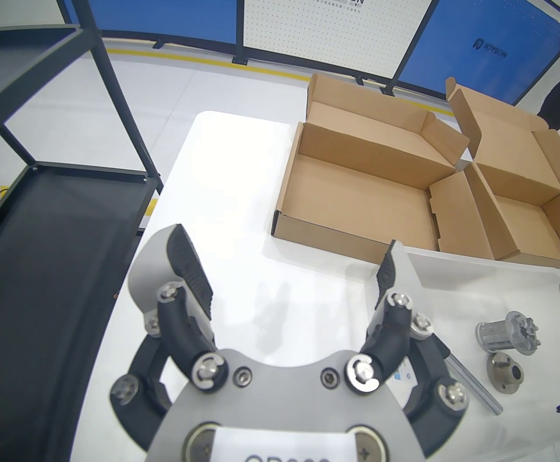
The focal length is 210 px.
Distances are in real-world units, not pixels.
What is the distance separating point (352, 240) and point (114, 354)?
31.6cm

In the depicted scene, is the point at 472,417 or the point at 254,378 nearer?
the point at 254,378

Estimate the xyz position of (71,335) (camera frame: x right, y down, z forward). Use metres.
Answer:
(-0.392, 0.196, 0.367)

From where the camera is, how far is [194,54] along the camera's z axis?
65.96 inches

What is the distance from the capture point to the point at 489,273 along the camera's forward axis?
27.6 centimetres

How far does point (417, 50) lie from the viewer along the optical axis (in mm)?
1594

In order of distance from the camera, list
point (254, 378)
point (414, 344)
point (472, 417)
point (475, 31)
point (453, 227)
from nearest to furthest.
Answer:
point (254, 378)
point (414, 344)
point (472, 417)
point (453, 227)
point (475, 31)

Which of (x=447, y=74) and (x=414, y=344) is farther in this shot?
(x=447, y=74)

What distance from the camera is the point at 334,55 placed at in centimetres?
167.1

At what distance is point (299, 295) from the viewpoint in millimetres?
290

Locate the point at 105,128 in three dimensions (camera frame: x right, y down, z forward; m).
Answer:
(-1.006, -0.600, 1.156)

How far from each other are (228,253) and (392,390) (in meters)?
0.275

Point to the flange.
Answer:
[504, 372]

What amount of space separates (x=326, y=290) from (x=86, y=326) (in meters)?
0.460

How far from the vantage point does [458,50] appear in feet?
5.050

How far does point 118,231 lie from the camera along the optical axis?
19.33 inches

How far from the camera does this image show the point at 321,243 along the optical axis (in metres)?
0.312

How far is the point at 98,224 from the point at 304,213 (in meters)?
0.500
